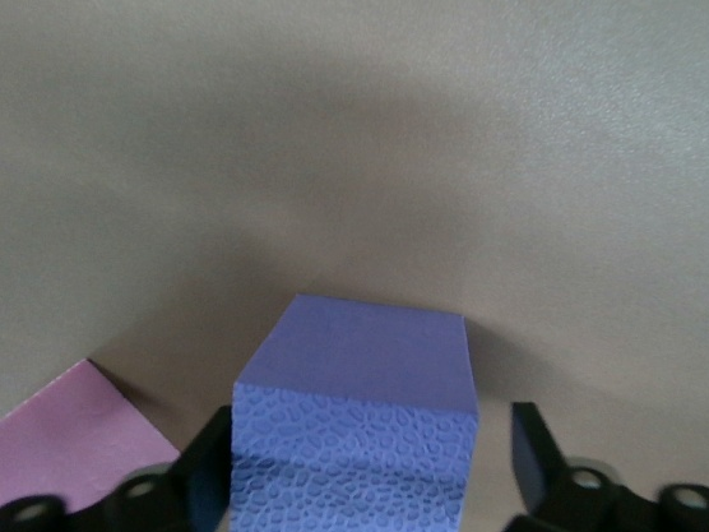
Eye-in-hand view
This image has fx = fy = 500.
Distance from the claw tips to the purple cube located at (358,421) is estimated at 4 cm.
